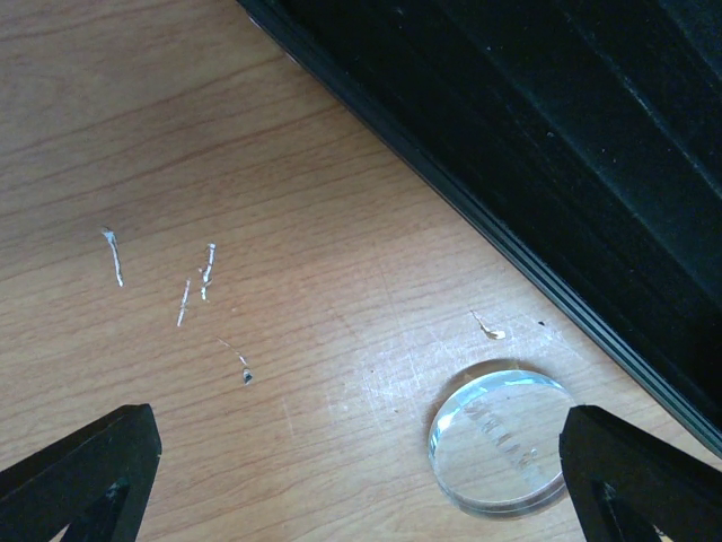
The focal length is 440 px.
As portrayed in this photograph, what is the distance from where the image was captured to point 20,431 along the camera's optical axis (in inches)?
6.20

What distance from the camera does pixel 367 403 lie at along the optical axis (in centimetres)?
16.2

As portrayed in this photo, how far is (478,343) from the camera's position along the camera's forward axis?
15.8 centimetres

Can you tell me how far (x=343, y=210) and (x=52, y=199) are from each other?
0.09 meters

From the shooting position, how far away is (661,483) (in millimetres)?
65

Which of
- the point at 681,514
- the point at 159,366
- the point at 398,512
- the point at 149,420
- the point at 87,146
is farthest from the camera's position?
the point at 398,512

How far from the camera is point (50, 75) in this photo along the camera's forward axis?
0.13 m

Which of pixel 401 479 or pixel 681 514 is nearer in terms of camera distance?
pixel 681 514

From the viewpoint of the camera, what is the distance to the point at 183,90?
13.0cm

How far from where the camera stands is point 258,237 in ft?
0.47

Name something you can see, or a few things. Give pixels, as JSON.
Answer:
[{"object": "clear disc", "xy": [499, 438]}]

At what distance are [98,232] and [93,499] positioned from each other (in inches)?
3.62

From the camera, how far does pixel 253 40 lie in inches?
5.00

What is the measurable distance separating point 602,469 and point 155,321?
0.13m

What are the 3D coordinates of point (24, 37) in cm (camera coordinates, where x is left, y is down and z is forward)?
(9.4, -6.6, 12.3)

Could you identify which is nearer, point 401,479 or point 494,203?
point 494,203

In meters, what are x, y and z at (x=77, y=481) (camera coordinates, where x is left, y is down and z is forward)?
(0.044, 0.033, 0.069)

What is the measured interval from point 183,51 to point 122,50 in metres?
0.02
